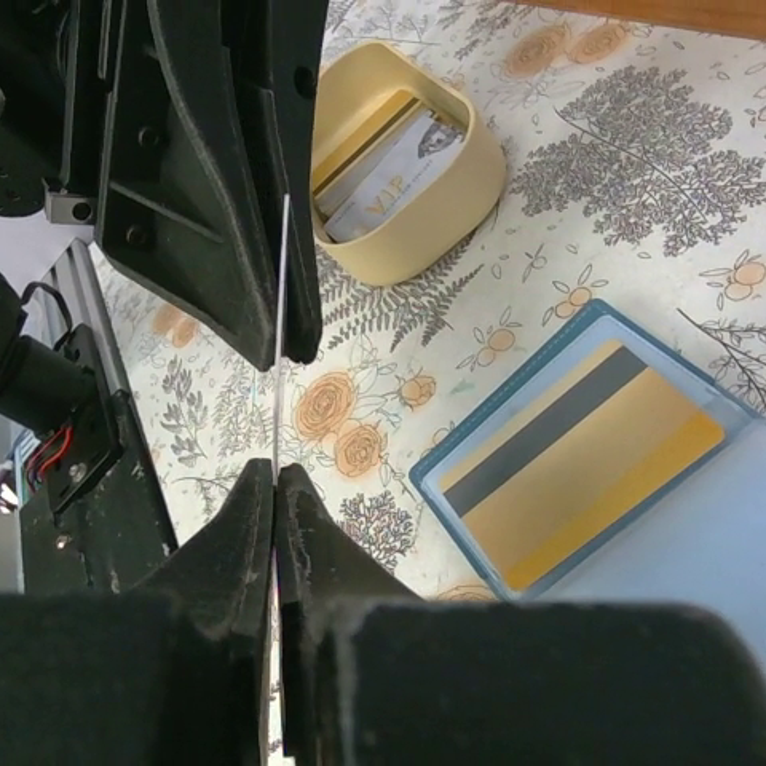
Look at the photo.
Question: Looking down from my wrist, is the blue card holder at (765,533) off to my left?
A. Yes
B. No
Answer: B

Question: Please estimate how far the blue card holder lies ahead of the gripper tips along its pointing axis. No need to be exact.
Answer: 1 centimeter

